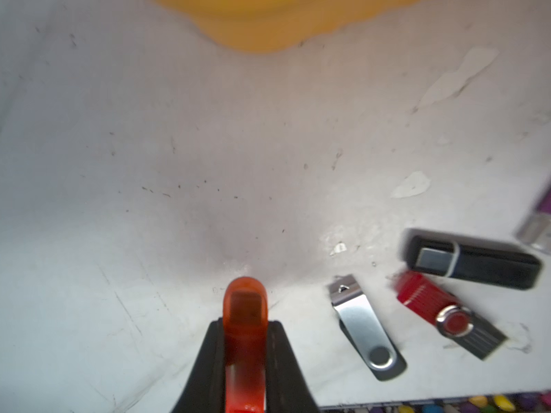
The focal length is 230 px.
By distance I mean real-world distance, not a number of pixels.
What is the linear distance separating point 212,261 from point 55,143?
109mm

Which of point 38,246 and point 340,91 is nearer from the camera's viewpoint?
point 340,91

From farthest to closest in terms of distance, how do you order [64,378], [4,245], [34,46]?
1. [64,378]
2. [4,245]
3. [34,46]

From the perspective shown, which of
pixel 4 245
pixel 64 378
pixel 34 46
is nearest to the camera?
pixel 34 46

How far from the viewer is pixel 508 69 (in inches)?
4.37

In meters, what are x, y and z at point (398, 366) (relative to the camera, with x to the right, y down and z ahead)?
(0.066, 0.082, 0.136)

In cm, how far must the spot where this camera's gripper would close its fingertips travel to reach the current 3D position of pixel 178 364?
9.4

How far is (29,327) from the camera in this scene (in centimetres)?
14.8

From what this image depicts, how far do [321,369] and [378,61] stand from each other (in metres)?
0.16

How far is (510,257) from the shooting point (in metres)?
0.12

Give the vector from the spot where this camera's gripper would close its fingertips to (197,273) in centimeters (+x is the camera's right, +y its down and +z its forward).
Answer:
(-3.7, -1.2, 4.0)

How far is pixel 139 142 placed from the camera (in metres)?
0.12

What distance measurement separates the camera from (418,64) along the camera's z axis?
110mm

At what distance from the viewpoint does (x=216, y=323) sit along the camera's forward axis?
0.09m

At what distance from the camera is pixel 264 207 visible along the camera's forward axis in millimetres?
126

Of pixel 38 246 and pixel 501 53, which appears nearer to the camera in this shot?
pixel 501 53

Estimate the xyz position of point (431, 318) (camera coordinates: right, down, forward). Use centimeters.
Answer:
(8.0, 5.4, 13.0)

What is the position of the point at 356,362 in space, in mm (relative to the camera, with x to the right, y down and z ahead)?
(48, 89, 149)

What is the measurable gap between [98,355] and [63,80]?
16.7 centimetres

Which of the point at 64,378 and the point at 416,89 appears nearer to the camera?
the point at 416,89

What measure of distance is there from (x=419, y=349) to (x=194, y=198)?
0.15 metres

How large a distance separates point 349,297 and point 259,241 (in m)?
0.06

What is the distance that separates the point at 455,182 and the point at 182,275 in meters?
0.15

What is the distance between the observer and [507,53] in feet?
0.36

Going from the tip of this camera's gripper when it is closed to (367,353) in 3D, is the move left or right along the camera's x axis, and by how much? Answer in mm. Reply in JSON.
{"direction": "right", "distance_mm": 60}

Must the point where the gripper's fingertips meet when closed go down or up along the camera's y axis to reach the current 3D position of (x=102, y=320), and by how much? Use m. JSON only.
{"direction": "down", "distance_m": 0.022}

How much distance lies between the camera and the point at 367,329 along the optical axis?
5.22 inches
